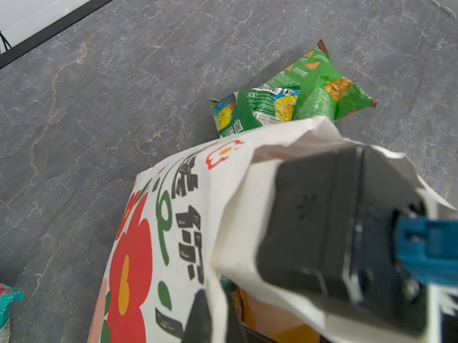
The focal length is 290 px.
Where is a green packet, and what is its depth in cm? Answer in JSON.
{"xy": [309, 91], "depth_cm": 36.2}
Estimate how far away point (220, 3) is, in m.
0.49
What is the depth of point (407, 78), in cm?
45.5
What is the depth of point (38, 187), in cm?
37.0
